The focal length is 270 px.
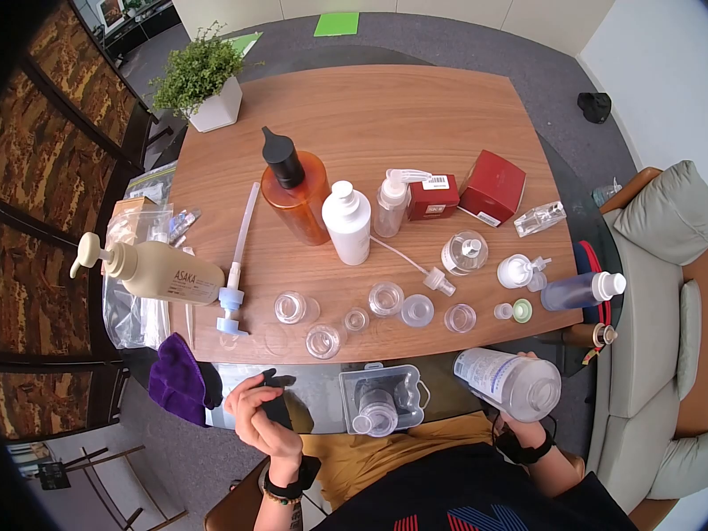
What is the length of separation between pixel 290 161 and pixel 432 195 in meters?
0.191

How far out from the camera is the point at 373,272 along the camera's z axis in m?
0.375

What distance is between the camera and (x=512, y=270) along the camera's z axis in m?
0.342

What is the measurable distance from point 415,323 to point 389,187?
14.3 centimetres

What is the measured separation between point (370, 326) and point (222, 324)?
20.5cm

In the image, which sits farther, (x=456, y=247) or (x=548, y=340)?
(x=548, y=340)

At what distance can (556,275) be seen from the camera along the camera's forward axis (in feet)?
1.212

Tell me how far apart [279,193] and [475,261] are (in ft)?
0.823

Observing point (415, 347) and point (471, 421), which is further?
point (471, 421)

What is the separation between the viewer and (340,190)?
199 mm

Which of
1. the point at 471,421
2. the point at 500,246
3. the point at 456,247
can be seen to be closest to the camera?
the point at 456,247

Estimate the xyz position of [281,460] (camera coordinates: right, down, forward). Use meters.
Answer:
(-0.109, 0.272, 0.299)

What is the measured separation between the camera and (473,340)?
1.145 ft

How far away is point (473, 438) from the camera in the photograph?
46.7 centimetres

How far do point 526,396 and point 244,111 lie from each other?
62.9 centimetres

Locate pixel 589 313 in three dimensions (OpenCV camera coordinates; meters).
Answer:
(0.419, 0.089, 0.344)

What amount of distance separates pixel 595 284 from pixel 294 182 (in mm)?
364

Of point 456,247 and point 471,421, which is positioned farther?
point 471,421

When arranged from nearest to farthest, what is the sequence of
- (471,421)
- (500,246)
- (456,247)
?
(456,247), (500,246), (471,421)

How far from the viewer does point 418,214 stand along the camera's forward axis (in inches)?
14.14

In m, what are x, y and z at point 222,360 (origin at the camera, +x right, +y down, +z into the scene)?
(-0.200, 0.142, 0.356)

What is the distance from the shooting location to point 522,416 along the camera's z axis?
176 mm

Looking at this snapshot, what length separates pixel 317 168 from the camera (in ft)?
0.847
